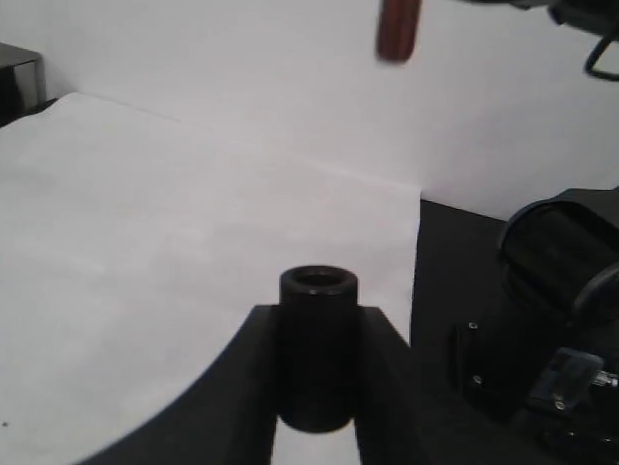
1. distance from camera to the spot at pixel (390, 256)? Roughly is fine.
23 in
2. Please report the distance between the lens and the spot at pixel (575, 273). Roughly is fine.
13 in
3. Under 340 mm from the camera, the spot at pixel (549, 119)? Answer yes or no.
no
